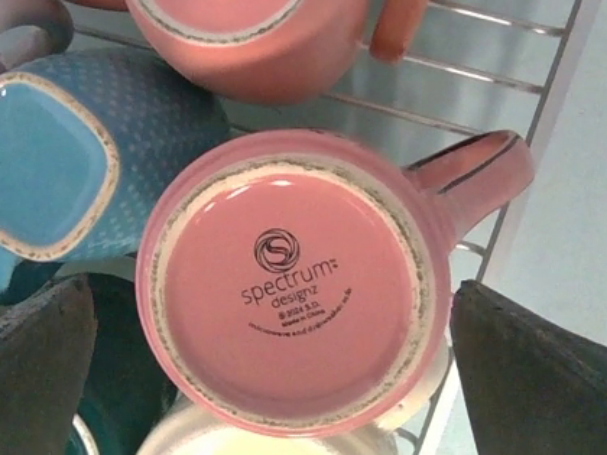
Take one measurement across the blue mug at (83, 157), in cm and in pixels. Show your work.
Actual size ≈ 6.2 cm
Edge pixels: (41, 59), (125, 253)
Size in the image = sqrt((125 - 41)^2 + (253 - 59)^2) = 211 px
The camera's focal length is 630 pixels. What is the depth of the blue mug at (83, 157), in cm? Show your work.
Distance from the camera = focal length * actual size / size in the image = 630 * 6.2 / 211 = 18.5 cm
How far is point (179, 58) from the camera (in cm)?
17.8
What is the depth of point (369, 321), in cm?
16.3
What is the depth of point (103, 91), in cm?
18.5
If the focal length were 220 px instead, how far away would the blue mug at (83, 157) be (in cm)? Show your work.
Distance from the camera = focal length * actual size / size in the image = 220 * 6.2 / 211 = 6.5 cm
